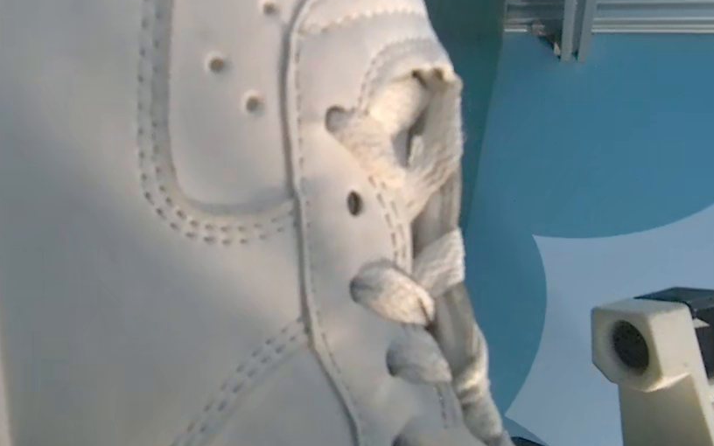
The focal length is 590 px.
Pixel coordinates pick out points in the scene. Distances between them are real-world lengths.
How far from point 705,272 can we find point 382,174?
739mm

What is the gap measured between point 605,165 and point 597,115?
0.189 feet

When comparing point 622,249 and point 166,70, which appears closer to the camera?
point 166,70

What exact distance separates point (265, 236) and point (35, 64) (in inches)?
1.55

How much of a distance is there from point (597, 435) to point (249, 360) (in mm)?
747

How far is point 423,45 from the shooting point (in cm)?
11.0

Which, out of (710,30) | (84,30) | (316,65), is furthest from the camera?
(710,30)

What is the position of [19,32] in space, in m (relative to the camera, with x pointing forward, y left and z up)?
(0.066, 0.042, 0.022)

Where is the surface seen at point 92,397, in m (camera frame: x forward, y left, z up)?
(0.081, 0.039, -0.024)

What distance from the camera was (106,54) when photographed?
7.2 centimetres

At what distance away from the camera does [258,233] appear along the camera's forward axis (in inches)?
3.48

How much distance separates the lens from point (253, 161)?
0.284ft

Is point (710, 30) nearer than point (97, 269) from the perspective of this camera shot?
No

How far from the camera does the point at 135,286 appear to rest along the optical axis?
81mm

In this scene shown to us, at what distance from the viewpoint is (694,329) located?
0.259 metres

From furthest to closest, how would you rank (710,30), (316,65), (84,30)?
1. (710,30)
2. (316,65)
3. (84,30)

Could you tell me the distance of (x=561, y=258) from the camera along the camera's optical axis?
76.8 cm

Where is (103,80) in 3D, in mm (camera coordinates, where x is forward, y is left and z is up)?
(73, 34, 17)

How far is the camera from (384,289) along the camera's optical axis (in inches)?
3.94

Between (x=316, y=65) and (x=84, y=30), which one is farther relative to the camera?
(x=316, y=65)

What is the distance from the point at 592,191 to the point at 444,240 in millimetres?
699

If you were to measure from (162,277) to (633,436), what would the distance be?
25.8cm

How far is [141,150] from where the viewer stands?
0.254ft
